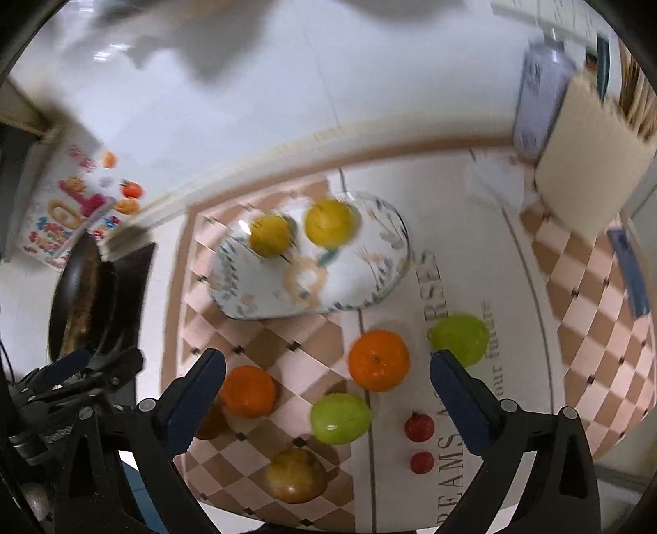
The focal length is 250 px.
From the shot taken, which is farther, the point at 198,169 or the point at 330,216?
the point at 198,169

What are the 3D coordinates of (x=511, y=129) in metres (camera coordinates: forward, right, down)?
(0.311, 0.342, -0.277)

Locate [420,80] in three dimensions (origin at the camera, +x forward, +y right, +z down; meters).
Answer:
(0.270, 0.138, -0.292)

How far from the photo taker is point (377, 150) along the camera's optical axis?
38.5 cm

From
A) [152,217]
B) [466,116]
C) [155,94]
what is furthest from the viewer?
[152,217]

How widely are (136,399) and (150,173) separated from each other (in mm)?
437

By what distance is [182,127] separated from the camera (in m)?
0.31

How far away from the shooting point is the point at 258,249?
31.8 centimetres

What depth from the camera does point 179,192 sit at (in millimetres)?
441

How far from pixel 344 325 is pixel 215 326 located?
0.19m

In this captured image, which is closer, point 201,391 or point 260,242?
point 201,391

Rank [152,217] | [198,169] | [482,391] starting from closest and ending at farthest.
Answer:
[482,391]
[198,169]
[152,217]

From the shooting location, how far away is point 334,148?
38.6cm

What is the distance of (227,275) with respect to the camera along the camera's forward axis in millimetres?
355

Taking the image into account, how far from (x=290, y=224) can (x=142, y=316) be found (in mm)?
354

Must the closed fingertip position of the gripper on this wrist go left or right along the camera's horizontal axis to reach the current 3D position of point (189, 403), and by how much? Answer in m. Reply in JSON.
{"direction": "left", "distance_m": 0.050}

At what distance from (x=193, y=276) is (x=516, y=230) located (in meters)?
0.51

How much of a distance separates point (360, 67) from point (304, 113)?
11.3cm

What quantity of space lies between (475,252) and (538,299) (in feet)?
0.35

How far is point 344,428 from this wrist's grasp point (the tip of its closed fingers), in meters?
0.13

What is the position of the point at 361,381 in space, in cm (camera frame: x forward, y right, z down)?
(22.9, 3.3, 9.9)

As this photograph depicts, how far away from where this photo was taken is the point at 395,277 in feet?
0.88

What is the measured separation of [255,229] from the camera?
1.006 ft

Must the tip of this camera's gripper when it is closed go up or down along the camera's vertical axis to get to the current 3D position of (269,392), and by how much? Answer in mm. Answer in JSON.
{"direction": "down", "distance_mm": 90}

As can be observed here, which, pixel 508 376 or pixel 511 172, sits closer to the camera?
pixel 508 376

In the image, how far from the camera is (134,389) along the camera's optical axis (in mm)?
346

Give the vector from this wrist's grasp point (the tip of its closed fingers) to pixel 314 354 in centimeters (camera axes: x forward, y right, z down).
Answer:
(16.1, -1.5, 5.2)
